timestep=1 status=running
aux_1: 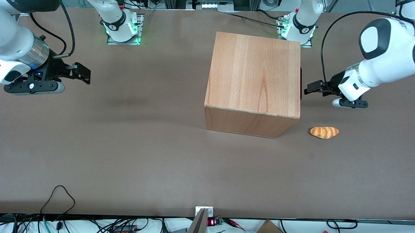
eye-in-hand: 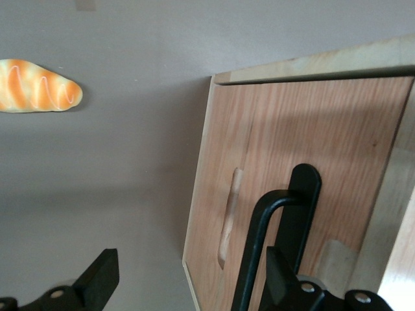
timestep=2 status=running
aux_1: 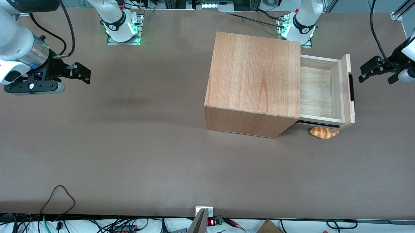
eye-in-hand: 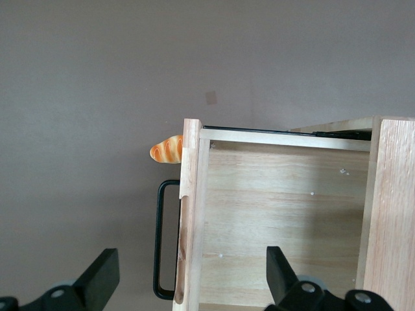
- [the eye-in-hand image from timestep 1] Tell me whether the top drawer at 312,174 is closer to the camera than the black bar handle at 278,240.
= Yes
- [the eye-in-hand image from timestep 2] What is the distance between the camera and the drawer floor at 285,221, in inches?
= 15.4
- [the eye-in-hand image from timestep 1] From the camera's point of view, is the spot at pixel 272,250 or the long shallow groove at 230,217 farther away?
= long shallow groove at 230,217
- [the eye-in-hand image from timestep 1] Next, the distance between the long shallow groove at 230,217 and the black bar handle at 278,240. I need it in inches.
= 4.0
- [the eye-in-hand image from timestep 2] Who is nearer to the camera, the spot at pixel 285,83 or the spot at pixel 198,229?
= spot at pixel 198,229
